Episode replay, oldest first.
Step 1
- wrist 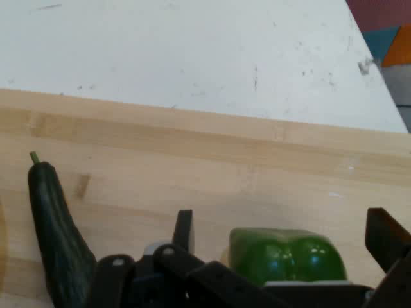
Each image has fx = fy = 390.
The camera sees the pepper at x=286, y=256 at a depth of 17.8 centimetres.
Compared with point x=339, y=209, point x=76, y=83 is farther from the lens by 9.2 centimetres.
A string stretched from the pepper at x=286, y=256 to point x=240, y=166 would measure 12.2 centimetres.
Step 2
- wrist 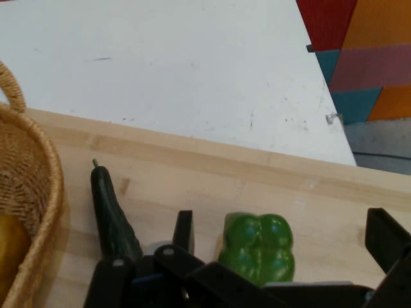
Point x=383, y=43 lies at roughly 88.7 centimetres from the camera.
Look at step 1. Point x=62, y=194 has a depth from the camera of 27.2 centimetres.
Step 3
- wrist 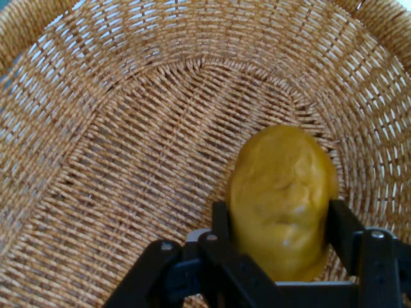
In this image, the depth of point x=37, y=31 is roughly 22.6 centimetres.
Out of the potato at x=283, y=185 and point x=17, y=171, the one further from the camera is point x=17, y=171.
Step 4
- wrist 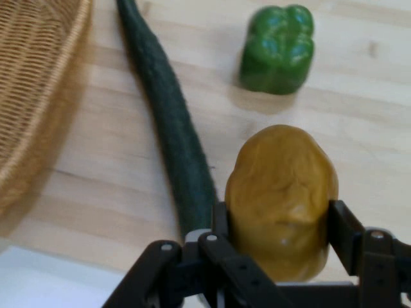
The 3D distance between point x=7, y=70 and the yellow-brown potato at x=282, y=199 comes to 35.5 centimetres.
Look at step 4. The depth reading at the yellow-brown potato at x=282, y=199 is 16.2 centimetres.
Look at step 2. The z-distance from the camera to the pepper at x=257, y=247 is 29.7 centimetres.
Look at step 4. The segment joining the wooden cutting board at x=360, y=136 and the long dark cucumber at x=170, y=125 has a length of 17.9 centimetres.
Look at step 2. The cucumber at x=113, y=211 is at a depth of 37.6 centimetres.
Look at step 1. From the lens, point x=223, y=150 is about 30.2 centimetres away.
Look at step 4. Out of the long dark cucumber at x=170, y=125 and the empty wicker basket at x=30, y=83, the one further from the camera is the empty wicker basket.
